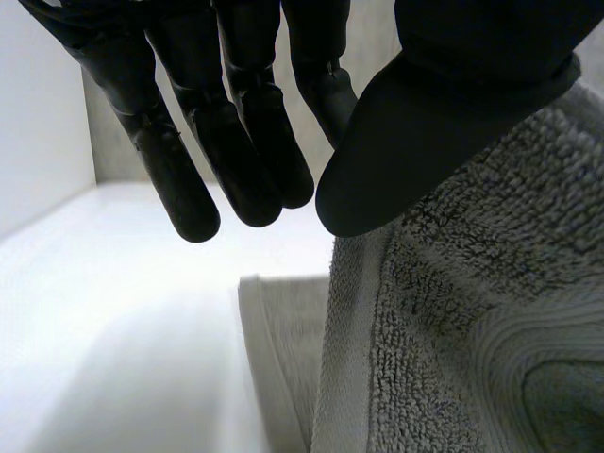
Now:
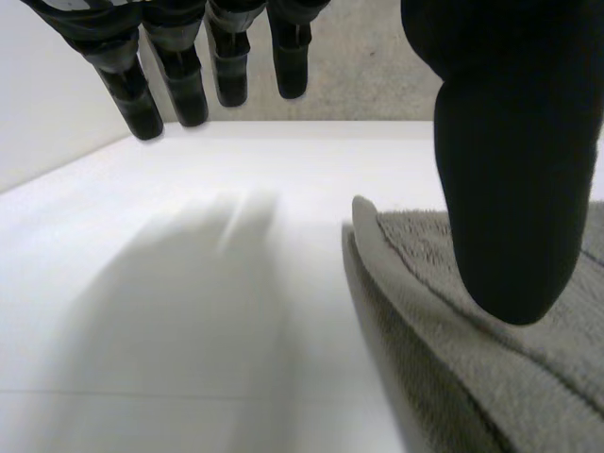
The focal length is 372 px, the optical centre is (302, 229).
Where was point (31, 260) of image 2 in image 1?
[24, 304]
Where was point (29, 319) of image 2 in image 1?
[36, 341]
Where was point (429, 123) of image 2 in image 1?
hidden
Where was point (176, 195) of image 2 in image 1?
[126, 254]
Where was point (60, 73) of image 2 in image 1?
[27, 153]
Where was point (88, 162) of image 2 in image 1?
[46, 224]
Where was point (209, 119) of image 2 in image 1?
[148, 180]
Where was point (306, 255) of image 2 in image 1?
[215, 296]
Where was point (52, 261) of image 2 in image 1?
[40, 305]
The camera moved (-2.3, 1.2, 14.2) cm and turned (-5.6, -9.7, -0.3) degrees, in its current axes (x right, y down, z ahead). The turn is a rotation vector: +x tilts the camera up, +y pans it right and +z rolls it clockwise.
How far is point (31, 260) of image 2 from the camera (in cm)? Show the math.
In image 1: (24, 304)
Lens distortion: small
Without the rotation = (24, 304) rotated by (5.6, 9.7, 0.3) degrees = (115, 260)
Parallax in x = 115 - 31 = 84 px
Pixels from centre = 115 - 302 = -187 px
Depth = (focal length * move right - pixels from centre * move ahead) / parallax = (372 * (-2.3) - (-187) * 14.2) / 84 = (-855.6 - (-2655.4)) / 84 = 1799.8 / 84 = 21.4 cm
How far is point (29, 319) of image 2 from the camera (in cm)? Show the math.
In image 1: (36, 341)
Lens distortion: small
Without the rotation = (36, 341) rotated by (5.6, 9.7, 0.3) degrees = (126, 293)
Parallax in x = 126 - 29 = 97 px
Pixels from centre = 126 - 302 = -176 px
Depth = (focal length * move right - pixels from centre * move ahead) / parallax = (372 * (-2.3) - (-176) * 14.2) / 97 = (-855.6 - (-2499.2)) / 97 = 1643.6 / 97 = 16.9 cm
